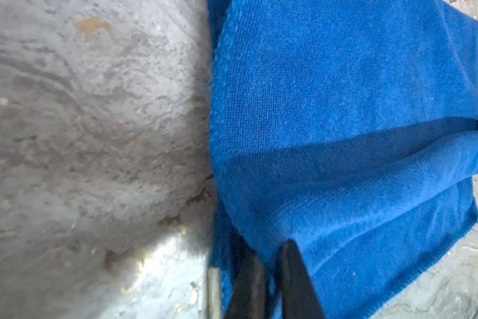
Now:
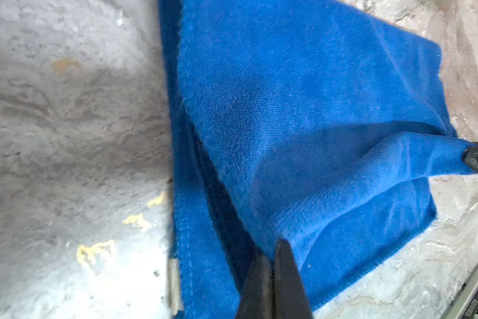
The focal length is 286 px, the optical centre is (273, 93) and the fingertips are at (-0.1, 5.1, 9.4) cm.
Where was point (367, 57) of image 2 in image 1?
[427, 41]
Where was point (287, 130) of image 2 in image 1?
[326, 123]
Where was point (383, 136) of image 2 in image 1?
[435, 131]
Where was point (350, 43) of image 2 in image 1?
[412, 23]
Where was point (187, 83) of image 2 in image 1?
[230, 58]
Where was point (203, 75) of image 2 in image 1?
[251, 50]
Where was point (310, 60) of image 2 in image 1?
[371, 39]
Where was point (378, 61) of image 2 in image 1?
[438, 46]
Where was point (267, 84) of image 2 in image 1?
[320, 67]
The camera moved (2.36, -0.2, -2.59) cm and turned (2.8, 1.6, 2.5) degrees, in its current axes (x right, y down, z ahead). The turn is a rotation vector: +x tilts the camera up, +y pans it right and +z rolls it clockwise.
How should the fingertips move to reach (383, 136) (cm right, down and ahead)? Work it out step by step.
In image 1: (435, 131)
Lens distortion: small
With the camera's turn undone = (435, 131) rotated by (-2.8, -1.6, -2.5) degrees = (427, 138)
Disparity in x = 427 - 383 = 44 px
Pixels from centre = 427 - 273 = 154 px
Depth = (focal length * move right - pixels from centre * move ahead) / disparity = (286 * 2.36 - 154 * (-2.59)) / 44 = (674.96 - (-398.86)) / 44 = 1073.82 / 44 = 24.4 cm
Right of the camera: about 9.4 cm
Down from the camera: about 3.5 cm
From the fingertips = (right, down, depth) - fingertips = (9.4, 3.5, 24.4) - (-0.1, 5.1, 9.4) = (9.5, -1.6, 15.0) cm
Between the fingers? no
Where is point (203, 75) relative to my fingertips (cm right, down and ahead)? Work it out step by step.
In image 1: (251, 50)
Lens distortion: small
With the camera's turn undone = (251, 50) rotated by (-2.8, -1.6, -2.5) degrees = (242, 65)
Disparity in x = 242 - 203 = 39 px
Pixels from centre = 242 - 273 = -31 px
Depth = (focal length * move right - pixels from centre * move ahead) / disparity = (286 * 2.36 - (-31) * (-2.59)) / 39 = (674.96 - 80.29) / 39 = 594.67 / 39 = 15.2 cm
Right of the camera = (x - centre x) * depth / focal length = (203 - 273) * 15.2 / 286 = -3.7 cm
Down from the camera = (y - centre y) * depth / focal length = (75 - 93) * 15.2 / 286 = -1.0 cm
From the fingertips = (right, down, depth) - fingertips = (-3.7, -1.0, 15.2) - (-0.1, 5.1, 9.4) = (-3.6, -6.1, 5.8) cm
Between the fingers? no
